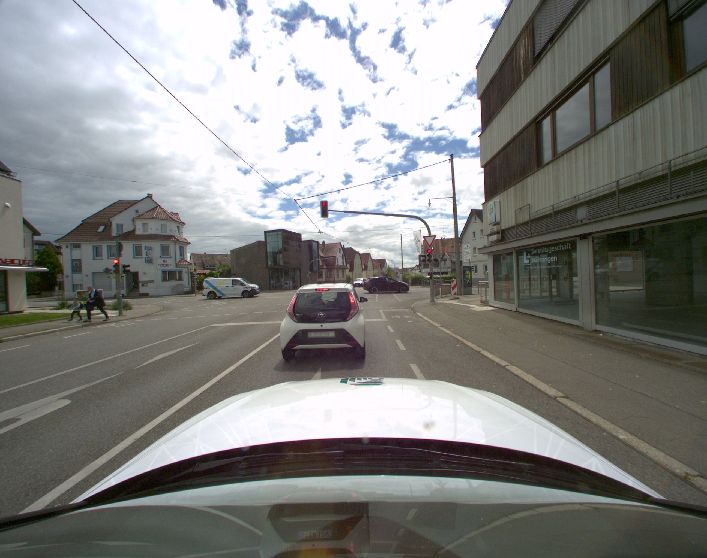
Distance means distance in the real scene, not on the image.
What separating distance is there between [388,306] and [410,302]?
288 centimetres

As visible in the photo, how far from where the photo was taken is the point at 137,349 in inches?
259

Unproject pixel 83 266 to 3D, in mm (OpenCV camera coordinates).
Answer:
(-35090, -1364, 33813)

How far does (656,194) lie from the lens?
4.84 metres

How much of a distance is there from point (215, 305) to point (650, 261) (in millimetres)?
23143

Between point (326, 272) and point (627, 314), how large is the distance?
5758cm

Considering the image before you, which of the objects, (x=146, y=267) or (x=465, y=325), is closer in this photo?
(x=465, y=325)

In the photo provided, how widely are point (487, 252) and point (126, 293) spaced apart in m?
42.7

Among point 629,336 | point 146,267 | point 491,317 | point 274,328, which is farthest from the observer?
point 146,267

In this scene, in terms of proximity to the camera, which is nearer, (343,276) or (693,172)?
(693,172)

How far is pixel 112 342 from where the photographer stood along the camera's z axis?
764cm

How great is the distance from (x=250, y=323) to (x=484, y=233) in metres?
10.4

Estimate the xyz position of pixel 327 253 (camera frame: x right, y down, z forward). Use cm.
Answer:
(-736, -560, 6369)

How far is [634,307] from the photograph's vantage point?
27.9 ft

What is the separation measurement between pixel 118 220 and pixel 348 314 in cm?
4389

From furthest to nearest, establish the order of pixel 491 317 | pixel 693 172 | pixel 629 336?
pixel 491 317 → pixel 629 336 → pixel 693 172

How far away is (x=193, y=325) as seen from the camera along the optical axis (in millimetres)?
10002

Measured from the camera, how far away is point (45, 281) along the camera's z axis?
38007 mm

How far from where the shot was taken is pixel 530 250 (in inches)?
340

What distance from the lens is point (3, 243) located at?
13960 mm

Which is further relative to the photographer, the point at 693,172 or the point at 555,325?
the point at 555,325

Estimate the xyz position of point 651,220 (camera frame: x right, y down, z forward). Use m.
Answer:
(5.34, -1.03, 4.83)

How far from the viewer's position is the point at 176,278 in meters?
36.4
